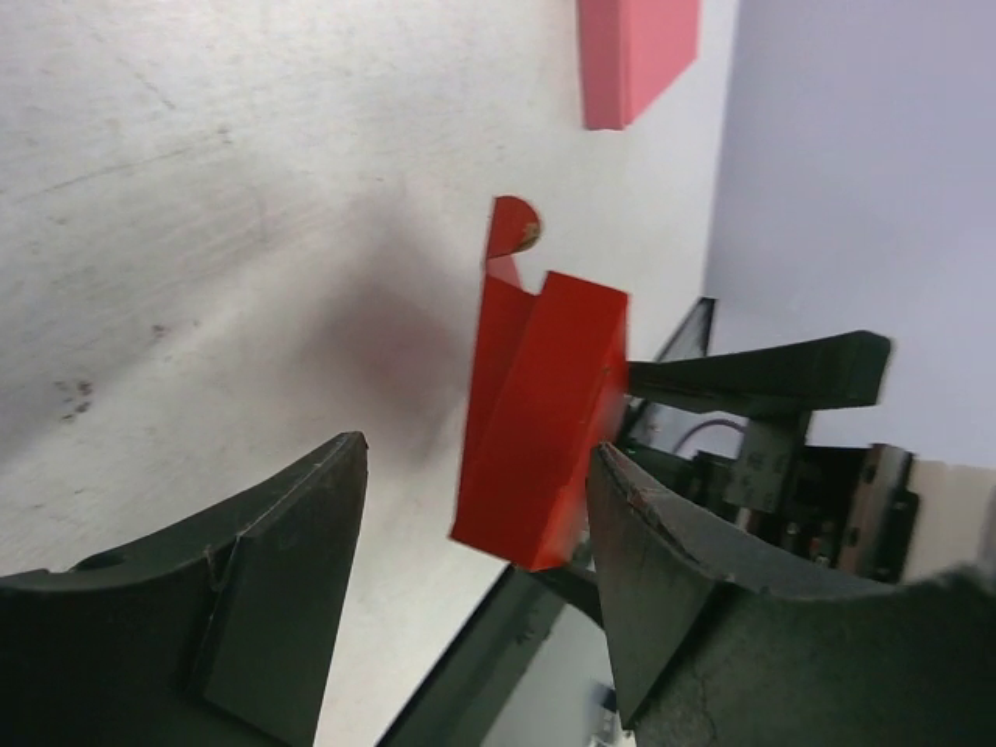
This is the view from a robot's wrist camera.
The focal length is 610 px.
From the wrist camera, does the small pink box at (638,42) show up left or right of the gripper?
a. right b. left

a.

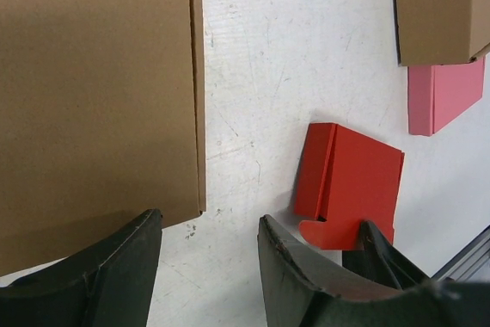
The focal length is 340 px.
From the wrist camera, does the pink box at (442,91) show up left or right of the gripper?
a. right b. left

a.

